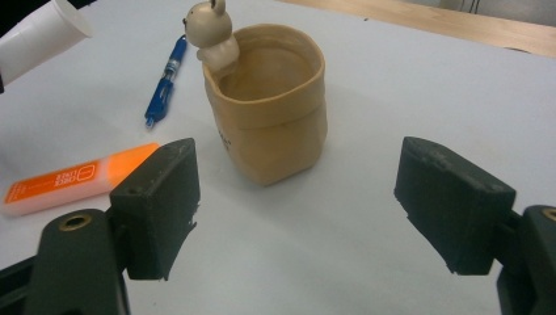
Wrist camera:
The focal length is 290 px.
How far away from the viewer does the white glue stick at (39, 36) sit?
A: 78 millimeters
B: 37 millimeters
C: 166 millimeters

C

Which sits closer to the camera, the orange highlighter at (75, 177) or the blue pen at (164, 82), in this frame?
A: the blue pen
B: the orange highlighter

B

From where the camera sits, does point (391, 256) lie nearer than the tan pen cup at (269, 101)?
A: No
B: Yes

A

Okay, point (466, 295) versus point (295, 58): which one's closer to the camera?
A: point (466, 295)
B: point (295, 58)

A

